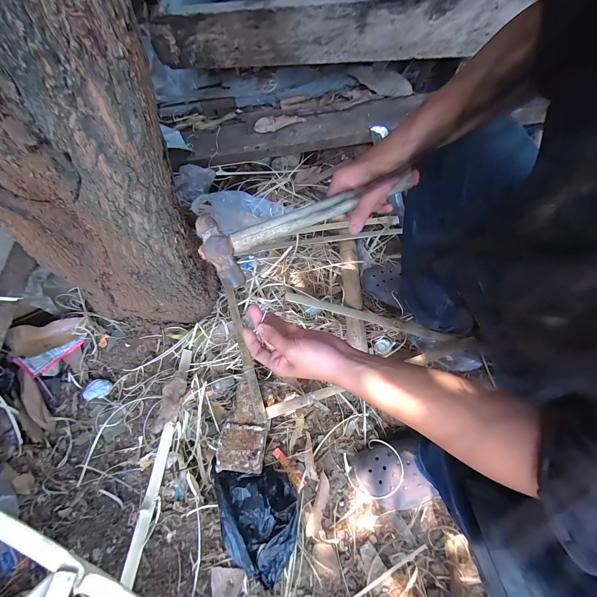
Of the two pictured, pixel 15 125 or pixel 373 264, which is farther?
pixel 373 264

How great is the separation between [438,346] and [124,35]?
734mm

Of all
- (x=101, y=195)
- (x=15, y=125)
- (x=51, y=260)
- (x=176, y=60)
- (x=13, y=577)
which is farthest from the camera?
(x=176, y=60)

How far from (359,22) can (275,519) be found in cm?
106.2

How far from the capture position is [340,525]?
0.560 m

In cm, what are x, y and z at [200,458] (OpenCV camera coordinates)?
(-20.6, 33.6, 59.5)

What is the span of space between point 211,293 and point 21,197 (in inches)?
14.85

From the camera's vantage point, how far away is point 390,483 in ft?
1.794

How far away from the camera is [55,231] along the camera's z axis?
1.424 feet

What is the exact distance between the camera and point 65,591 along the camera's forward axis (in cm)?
42.8

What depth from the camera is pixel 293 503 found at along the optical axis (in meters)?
0.538

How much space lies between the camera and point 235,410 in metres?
0.590

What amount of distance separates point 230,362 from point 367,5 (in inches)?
33.32

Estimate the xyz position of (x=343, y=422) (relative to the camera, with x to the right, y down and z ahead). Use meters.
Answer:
(0.100, 0.278, 0.639)

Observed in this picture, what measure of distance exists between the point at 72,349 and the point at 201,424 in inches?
14.25

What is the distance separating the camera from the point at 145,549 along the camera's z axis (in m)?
0.552

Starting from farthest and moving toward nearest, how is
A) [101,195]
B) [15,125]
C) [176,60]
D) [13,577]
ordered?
[176,60] → [13,577] → [101,195] → [15,125]

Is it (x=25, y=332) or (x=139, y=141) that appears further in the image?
(x=25, y=332)

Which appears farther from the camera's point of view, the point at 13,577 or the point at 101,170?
the point at 13,577

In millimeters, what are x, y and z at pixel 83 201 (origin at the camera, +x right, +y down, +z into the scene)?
(-274, -123, 362)

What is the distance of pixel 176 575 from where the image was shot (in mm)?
543

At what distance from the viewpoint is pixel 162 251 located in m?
0.473

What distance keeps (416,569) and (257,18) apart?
3.872 feet
